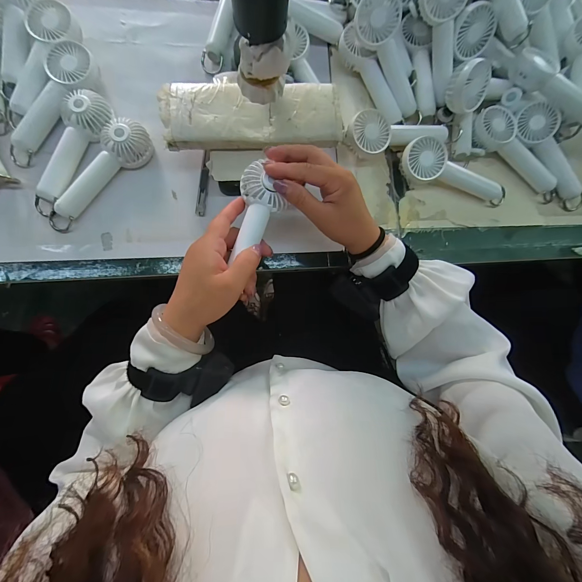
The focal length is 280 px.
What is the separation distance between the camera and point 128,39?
39.4 centimetres

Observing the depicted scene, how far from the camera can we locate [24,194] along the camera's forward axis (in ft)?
1.174

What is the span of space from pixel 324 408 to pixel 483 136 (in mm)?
432

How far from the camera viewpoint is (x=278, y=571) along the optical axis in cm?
14.5

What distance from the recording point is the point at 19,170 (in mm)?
363

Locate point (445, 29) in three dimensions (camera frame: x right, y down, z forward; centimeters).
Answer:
(19.8, -33.5, 36.1)

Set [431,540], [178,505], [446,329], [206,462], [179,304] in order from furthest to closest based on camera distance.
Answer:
[446,329] > [179,304] > [206,462] > [178,505] > [431,540]

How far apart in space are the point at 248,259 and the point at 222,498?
0.187 m

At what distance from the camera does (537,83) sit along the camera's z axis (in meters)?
0.387

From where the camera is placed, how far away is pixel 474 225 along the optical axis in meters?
0.408

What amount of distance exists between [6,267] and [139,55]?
33.5 cm

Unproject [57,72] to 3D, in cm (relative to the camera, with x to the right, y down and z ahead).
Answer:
(-29.1, -27.2, 35.1)

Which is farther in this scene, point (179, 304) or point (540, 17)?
point (540, 17)

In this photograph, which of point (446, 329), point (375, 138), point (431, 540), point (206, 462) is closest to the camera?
point (431, 540)

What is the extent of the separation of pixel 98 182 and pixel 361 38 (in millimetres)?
393

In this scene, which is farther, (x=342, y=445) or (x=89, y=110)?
(x=89, y=110)

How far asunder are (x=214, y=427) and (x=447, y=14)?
54.4cm

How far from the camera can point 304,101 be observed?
348 millimetres

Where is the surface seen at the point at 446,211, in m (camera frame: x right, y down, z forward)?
(0.225, -0.115, 0.405)

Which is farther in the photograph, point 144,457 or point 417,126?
point 417,126

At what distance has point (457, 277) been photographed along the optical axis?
0.317 m

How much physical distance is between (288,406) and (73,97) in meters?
0.440

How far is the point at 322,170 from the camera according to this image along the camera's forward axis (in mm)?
279
